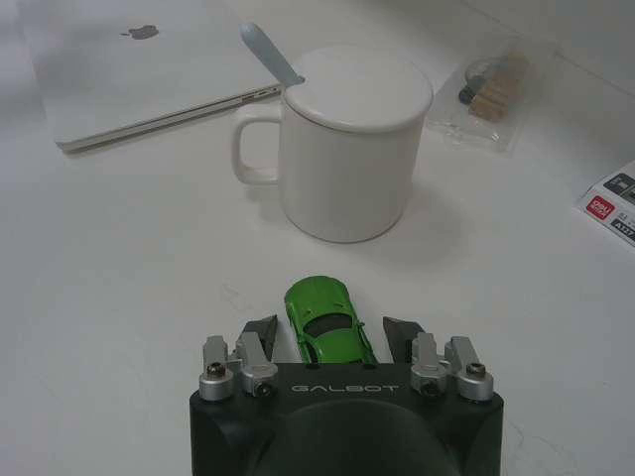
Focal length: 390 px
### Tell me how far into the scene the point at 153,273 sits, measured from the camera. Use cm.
24.9

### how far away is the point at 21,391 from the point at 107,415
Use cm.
5.0

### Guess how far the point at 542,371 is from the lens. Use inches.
8.6

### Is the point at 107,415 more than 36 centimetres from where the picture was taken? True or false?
false

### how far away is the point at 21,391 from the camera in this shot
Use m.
0.203

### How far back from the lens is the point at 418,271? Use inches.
10.1

